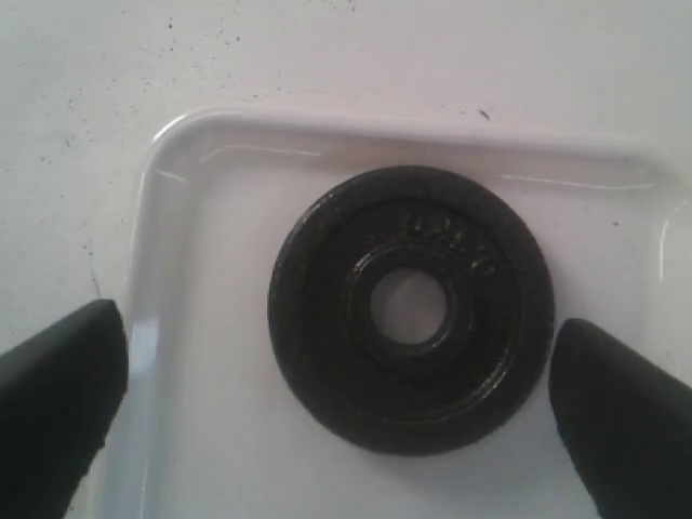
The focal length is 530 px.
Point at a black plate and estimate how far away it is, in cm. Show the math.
Position in the image: (315, 325)
Edges: (410, 167), (410, 454)
Size in pixels = 454 - 167 = 287 px
Real size ≈ 8.6 cm
Depth = focal length × real size / size in pixels = 530 × 8.6 / 287 = 15.9 cm
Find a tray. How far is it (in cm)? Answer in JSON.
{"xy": [211, 460], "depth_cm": 17.2}
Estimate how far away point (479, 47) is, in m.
0.182
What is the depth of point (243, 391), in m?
0.174
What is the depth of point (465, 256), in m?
0.163
